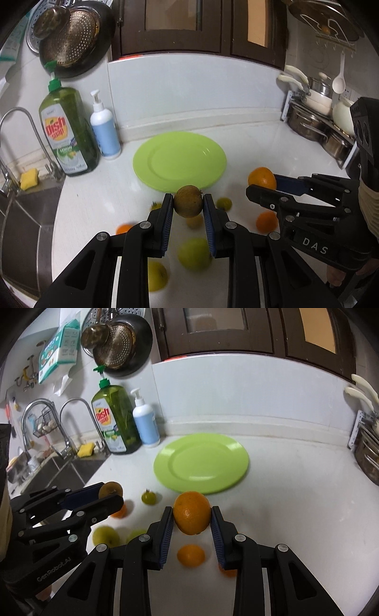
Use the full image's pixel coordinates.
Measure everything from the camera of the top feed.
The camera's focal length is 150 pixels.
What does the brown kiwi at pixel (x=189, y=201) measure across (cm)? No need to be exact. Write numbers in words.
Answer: Two centimetres.
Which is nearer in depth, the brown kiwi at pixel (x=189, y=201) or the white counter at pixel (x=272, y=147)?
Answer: The brown kiwi.
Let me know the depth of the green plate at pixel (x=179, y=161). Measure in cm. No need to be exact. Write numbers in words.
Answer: Thirty-five centimetres.
